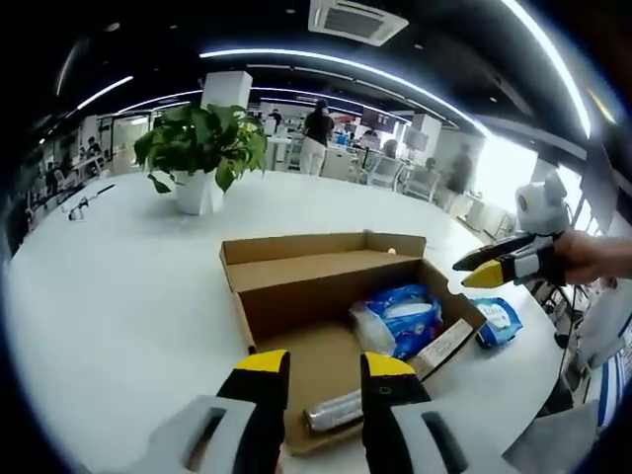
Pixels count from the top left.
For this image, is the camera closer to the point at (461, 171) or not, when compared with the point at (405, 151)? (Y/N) Y
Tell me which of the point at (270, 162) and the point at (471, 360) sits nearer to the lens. The point at (471, 360)
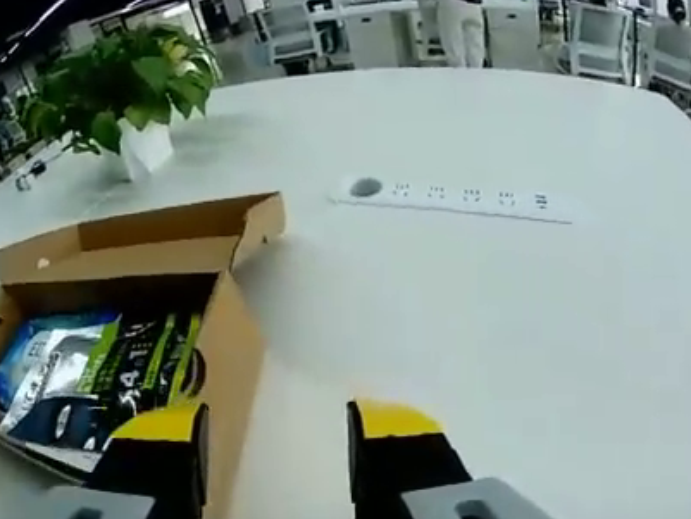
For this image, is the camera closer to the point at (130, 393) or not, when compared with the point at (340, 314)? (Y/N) Y
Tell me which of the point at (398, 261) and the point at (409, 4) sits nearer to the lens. The point at (398, 261)
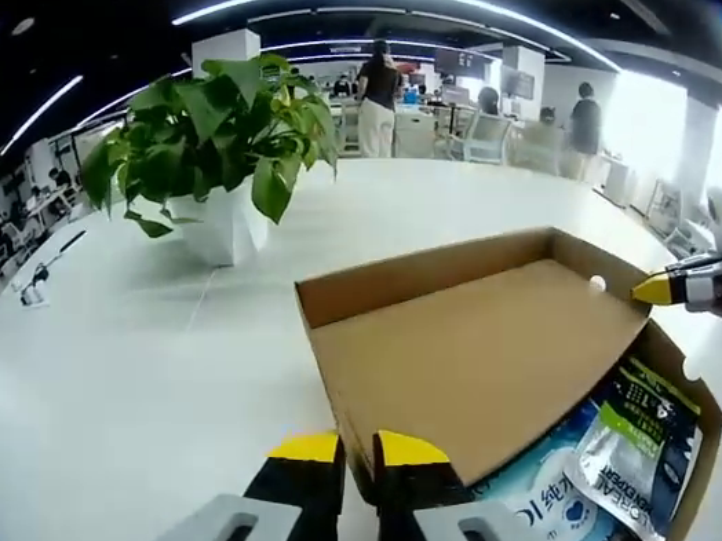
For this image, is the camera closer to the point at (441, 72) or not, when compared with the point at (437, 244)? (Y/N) N
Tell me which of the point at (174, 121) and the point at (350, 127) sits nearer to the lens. The point at (174, 121)
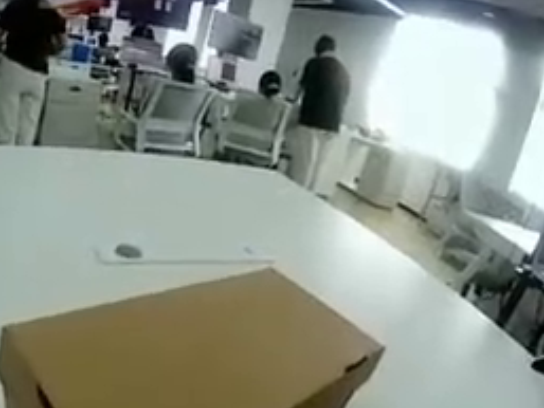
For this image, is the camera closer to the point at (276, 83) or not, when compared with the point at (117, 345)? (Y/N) N
